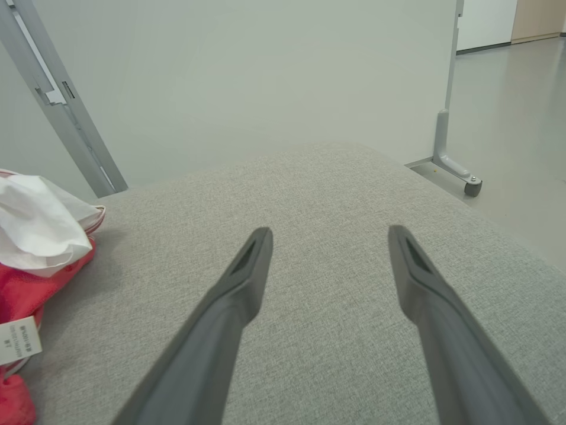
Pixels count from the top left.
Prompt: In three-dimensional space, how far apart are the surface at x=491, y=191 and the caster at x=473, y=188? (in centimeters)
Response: 11.2 cm

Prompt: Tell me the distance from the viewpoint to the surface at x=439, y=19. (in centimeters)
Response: 75.3 cm

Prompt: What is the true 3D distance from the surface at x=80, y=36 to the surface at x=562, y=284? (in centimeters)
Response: 85.5 cm

